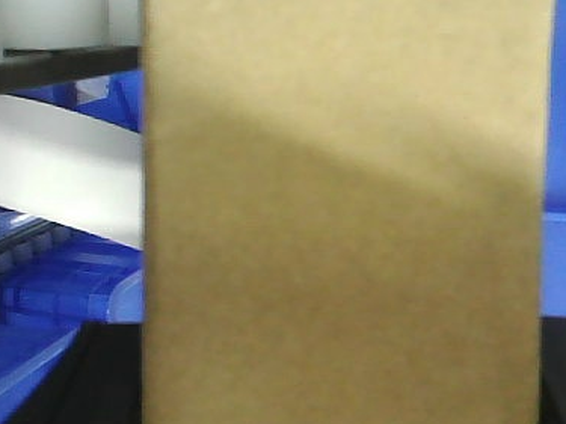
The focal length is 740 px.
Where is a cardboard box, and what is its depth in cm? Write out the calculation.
Position in the image: (346, 208)
Edges: (145, 191), (542, 191)
Size in the image = 542 - 145 = 397 px
True size: about 4.7 cm
Depth = focal length * true size / size in the image = 740 * 4.7 / 397 = 8.8 cm
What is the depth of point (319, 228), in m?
0.088
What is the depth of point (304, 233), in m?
0.088
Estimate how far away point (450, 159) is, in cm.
8.7
